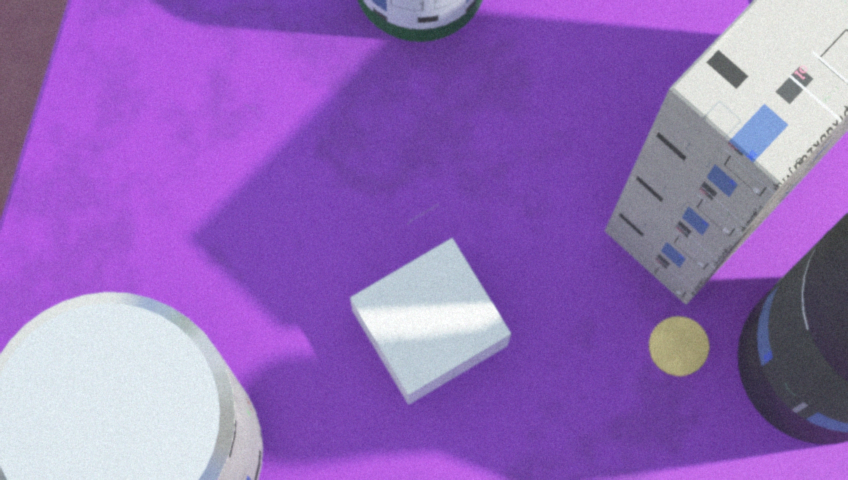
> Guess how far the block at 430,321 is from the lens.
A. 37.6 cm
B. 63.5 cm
B
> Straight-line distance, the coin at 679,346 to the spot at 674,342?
0.2 cm
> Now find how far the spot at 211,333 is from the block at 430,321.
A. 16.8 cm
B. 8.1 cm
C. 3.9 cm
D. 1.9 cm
B
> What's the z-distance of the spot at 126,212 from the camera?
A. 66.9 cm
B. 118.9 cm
A
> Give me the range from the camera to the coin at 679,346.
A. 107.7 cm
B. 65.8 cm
B
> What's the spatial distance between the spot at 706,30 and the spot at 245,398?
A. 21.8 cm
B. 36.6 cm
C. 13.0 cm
A
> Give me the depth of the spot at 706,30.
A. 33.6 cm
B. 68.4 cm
B
